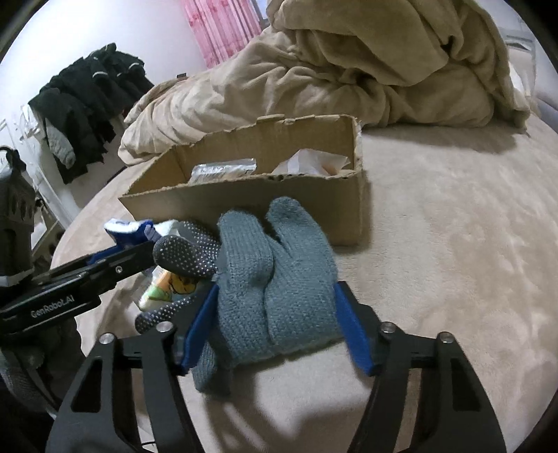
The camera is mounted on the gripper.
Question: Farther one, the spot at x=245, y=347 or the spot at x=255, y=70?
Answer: The spot at x=255, y=70

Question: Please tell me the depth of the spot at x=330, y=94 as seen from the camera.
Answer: Approximately 11.9 inches

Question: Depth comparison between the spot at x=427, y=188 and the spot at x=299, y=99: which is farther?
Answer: The spot at x=299, y=99

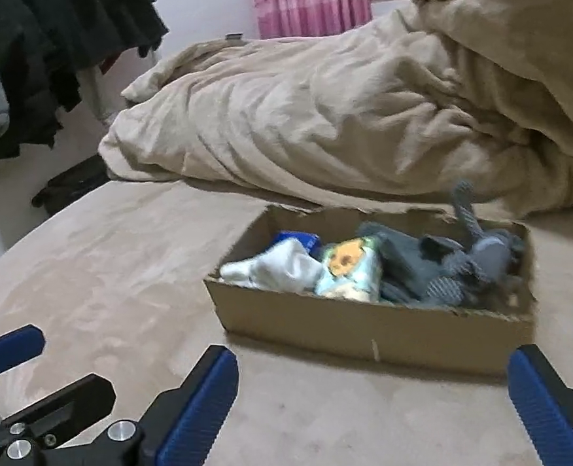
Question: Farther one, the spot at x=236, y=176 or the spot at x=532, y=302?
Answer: The spot at x=236, y=176

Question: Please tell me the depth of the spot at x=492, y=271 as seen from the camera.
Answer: Approximately 9.2 inches

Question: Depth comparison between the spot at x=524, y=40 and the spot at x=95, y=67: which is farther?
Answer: The spot at x=95, y=67

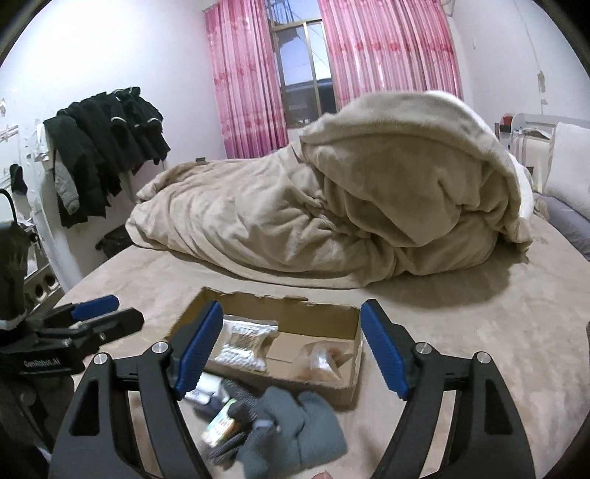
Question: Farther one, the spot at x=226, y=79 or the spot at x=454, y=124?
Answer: The spot at x=226, y=79

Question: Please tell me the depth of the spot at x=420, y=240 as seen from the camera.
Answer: Approximately 14.2 inches

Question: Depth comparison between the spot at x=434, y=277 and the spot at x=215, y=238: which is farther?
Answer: The spot at x=215, y=238

